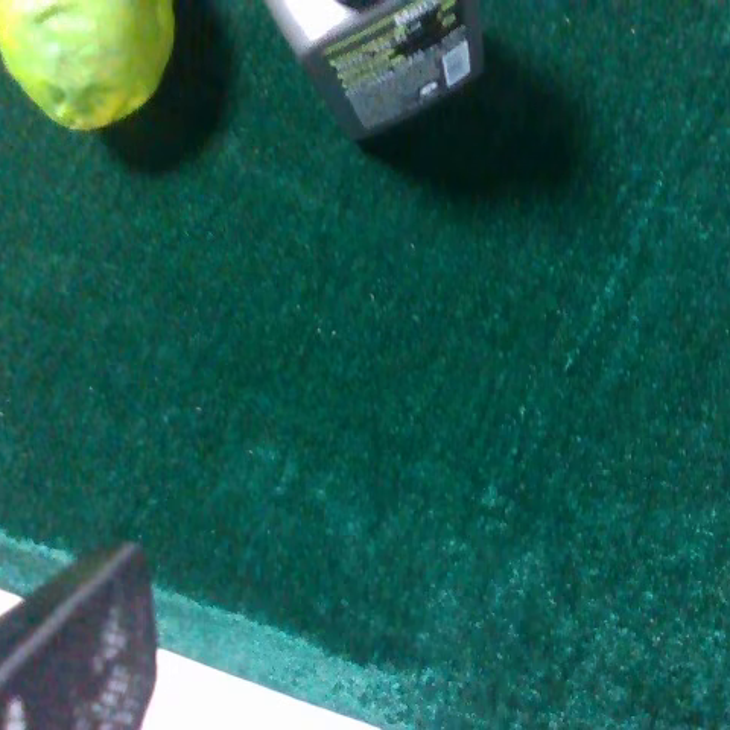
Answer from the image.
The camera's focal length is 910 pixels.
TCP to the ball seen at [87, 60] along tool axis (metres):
0.248
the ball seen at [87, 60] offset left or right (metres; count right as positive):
-0.139
